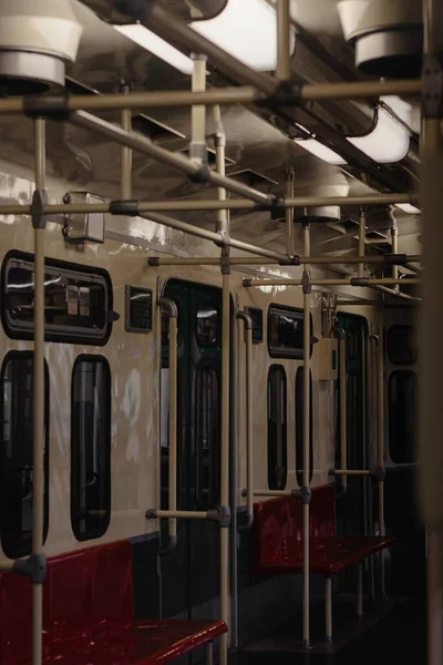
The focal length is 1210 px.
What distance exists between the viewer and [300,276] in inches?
374

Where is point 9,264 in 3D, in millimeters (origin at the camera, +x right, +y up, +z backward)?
(-941, 302, -5387)

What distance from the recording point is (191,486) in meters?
7.46

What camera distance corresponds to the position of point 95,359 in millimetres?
6219

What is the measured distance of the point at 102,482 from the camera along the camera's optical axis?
20.6ft

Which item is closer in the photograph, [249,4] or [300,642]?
[249,4]

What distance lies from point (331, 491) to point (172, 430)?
12.9 feet

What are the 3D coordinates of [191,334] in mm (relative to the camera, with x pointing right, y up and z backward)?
(-189, -10, -7543)

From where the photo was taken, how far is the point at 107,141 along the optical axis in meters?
5.77

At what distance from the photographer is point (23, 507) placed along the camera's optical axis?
543 centimetres

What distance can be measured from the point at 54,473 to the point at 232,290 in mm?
2719

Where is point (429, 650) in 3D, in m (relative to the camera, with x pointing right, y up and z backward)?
(0.51, -0.77, -2.96)

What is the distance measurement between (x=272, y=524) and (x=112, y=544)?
277cm

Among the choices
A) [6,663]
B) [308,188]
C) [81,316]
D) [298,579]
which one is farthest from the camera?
[298,579]

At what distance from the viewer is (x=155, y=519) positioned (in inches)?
269

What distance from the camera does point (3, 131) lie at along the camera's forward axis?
5336 millimetres

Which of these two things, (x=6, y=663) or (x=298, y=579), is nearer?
(x=6, y=663)

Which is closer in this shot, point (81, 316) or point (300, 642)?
point (81, 316)

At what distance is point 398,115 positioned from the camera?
543 centimetres

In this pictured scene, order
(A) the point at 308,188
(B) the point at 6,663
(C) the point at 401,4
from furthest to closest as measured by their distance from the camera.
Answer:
(A) the point at 308,188, (B) the point at 6,663, (C) the point at 401,4

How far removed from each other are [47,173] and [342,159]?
4.77ft

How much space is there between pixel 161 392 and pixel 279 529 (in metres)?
2.37

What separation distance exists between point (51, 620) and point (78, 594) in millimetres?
265
